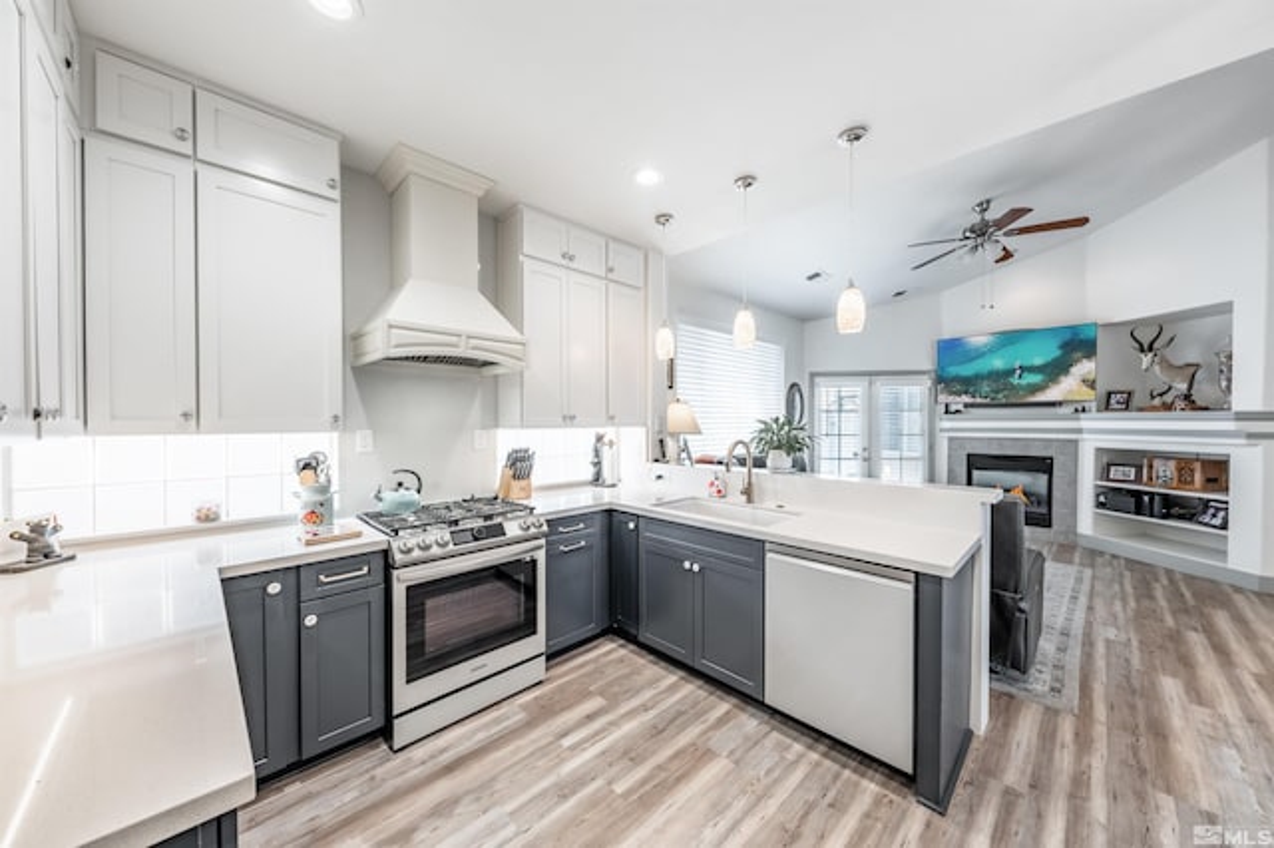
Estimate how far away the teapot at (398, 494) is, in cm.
247.1
